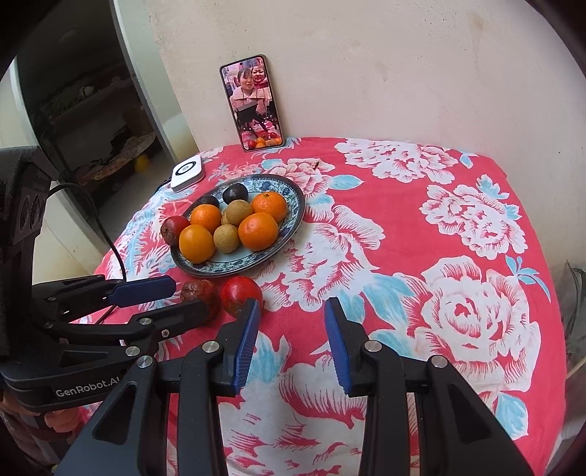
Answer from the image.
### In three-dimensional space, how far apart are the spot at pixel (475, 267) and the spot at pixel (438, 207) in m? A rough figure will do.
Just about 0.08 m.

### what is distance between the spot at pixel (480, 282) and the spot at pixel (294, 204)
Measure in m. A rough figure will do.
Looks like 0.19 m.

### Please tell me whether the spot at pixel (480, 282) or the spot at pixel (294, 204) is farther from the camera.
The spot at pixel (294, 204) is the more distant one.

